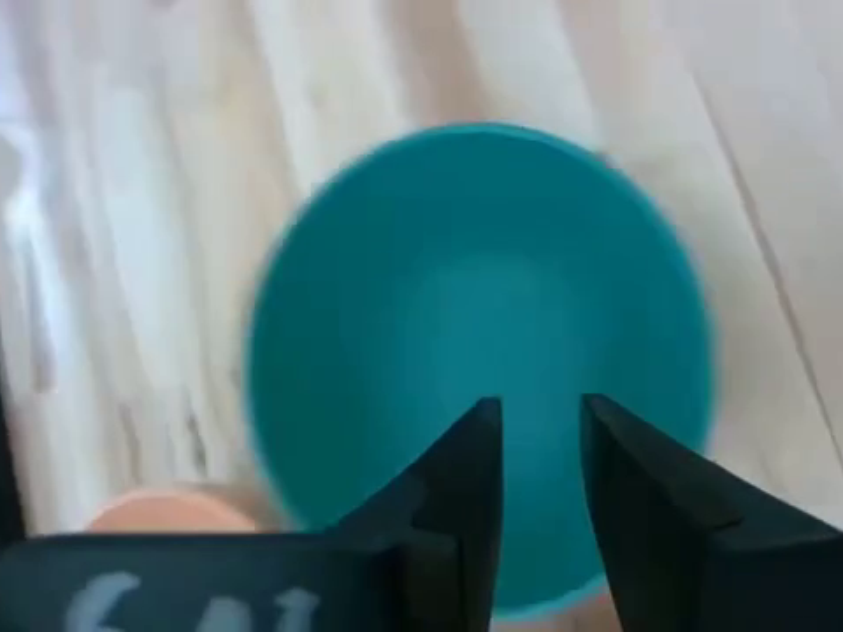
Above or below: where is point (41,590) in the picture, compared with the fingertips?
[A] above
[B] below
[B]
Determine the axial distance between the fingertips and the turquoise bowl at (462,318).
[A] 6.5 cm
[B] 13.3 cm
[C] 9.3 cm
[B]
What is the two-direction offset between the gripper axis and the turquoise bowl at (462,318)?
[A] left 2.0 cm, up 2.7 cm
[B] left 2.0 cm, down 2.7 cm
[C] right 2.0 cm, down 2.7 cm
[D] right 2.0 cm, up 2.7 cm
[B]
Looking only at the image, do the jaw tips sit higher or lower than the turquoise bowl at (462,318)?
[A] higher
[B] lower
[B]
